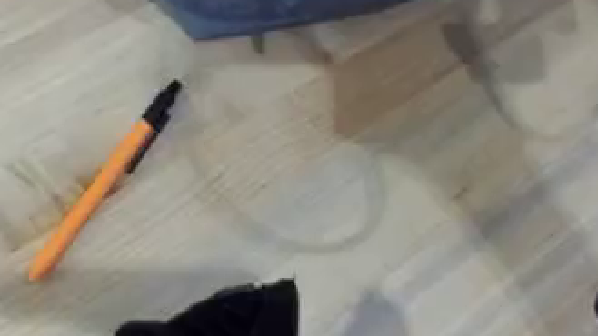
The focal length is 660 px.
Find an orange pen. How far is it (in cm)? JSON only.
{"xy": [129, 151], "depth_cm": 39.2}
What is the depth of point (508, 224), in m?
0.47
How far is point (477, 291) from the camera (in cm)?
45.7
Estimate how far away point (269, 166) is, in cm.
42.5
